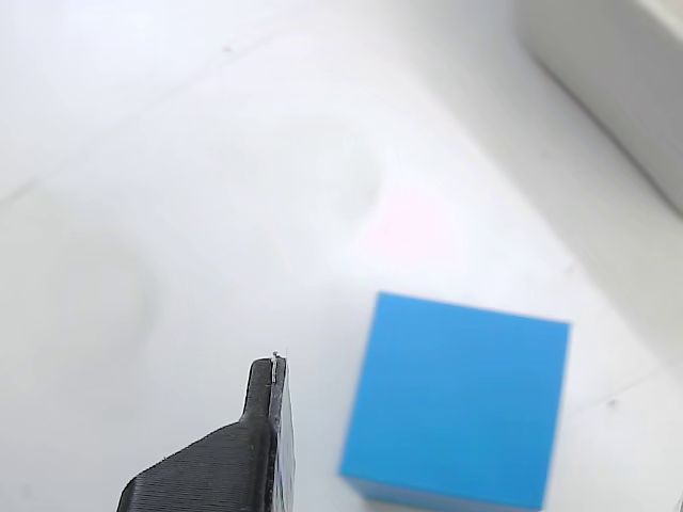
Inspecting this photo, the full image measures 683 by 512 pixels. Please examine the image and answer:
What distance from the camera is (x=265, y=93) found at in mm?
279

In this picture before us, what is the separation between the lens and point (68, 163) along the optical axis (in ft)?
0.888

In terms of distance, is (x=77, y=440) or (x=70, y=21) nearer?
(x=77, y=440)

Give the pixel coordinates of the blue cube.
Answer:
(456, 402)

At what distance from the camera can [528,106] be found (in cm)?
27.0

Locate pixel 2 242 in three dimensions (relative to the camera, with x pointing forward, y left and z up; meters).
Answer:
(0.256, 0.140, 0.006)

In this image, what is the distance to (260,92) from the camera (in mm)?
279

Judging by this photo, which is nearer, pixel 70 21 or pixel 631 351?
pixel 631 351

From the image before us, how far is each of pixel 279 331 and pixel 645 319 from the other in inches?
4.74

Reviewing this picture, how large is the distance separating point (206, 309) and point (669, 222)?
165mm

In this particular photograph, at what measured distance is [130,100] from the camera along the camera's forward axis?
0.928 ft

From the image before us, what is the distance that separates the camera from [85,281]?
246 mm

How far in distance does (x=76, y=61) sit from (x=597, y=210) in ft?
0.752

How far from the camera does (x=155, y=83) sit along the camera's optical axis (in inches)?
11.27

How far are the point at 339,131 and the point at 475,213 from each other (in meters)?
0.059

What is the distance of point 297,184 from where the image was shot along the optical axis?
0.259 meters

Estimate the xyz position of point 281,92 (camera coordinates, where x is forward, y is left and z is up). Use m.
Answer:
(0.279, 0.031, 0.065)
